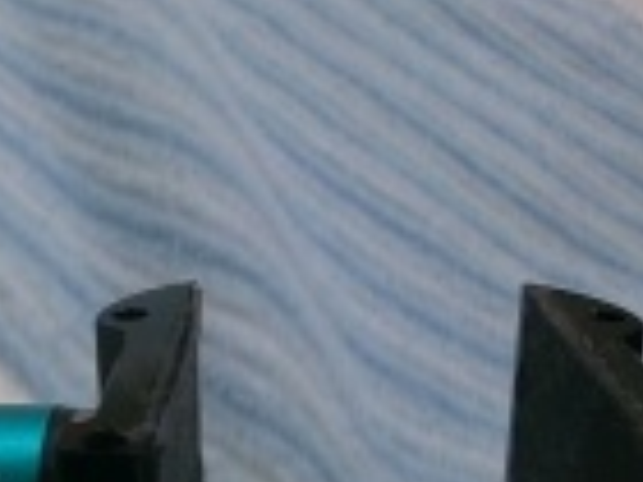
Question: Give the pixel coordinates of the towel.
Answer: (x=208, y=117)

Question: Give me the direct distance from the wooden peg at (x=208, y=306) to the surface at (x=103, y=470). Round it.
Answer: I can't tell, because I don't see any wooden peg.

